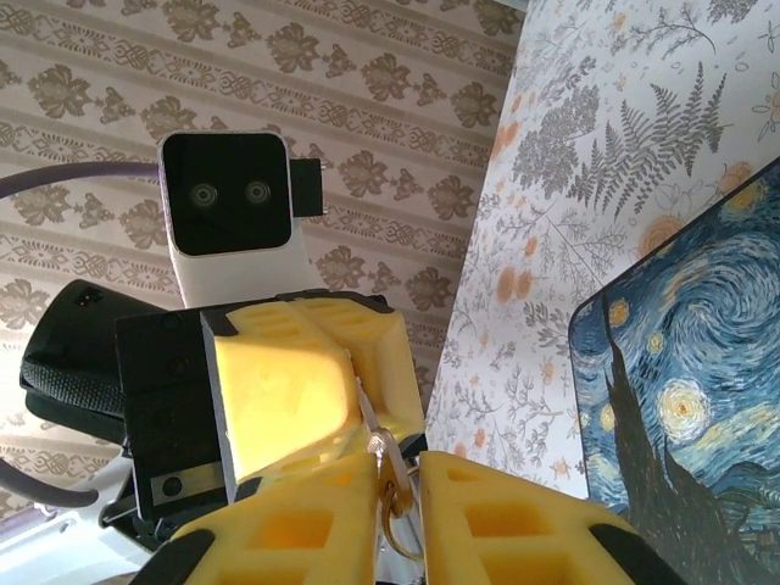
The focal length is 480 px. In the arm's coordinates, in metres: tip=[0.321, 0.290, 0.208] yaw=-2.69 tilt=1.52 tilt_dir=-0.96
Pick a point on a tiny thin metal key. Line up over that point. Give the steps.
Tiny thin metal key: pixel (391, 499)
Going straight down, the gripper lands: right of the picture
Error right in the picture ≈ 0.004 m
Error up in the picture ≈ -0.008 m
Picture right, in the arm's axes = (cos(yaw), sin(yaw)) = (cos(-2.69), sin(-2.69)) = (-0.900, -0.436)
Picture up, in the arm's axes = (-sin(yaw), cos(yaw)) = (0.436, -0.900)
Move = error right × picture right + error up × picture up = 0.004 × (-0.900, -0.436) + (-0.008) × (0.436, -0.900) = (-0.007, 0.005) m
Target = tip + move = (0.321, 0.290) + (-0.007, 0.005) = (0.314, 0.295) m
Distance to move = √((-0.007)² + 0.005²) = 0.009 m
Lined up before moving (within 0.02 m)? 0.009 < 0.02, so yes
